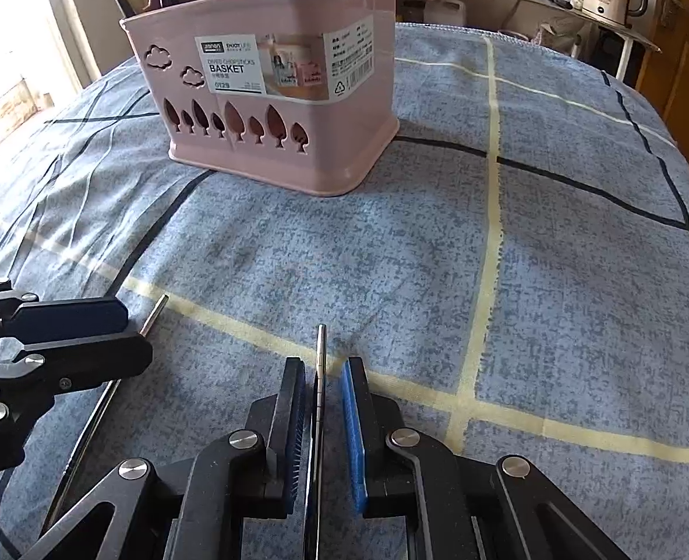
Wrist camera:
Prompt: I'd like the distance from the camera to the spot at (425,13).
(A) 617 millimetres
(B) 362 millimetres
(C) 213 millimetres
(D) 1052 millimetres
Response: D

Prompt: I'm checking: the spot at (299,92) further than 280 millimetres from the camera?
(A) No
(B) Yes
Response: A

Prompt: I'm trying to figure out if the spot at (328,148) or the spot at (336,83) is closer to the camera. Which?
(A) the spot at (336,83)
(B) the spot at (328,148)
Response: A

Prompt: Range to the spot at (468,131)?
(A) 101 millimetres
(B) 216 millimetres
Response: B

